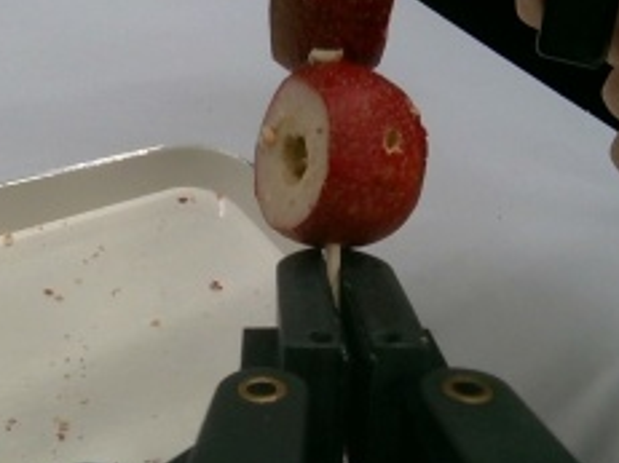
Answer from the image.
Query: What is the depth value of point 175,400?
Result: Around 17.2 cm.
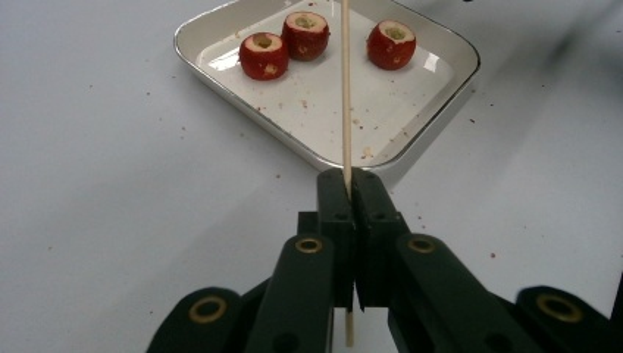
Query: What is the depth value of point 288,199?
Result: Around 15.1 cm.
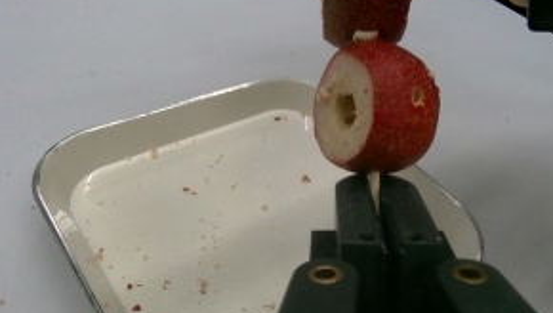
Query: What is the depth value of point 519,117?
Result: Around 28.8 cm.
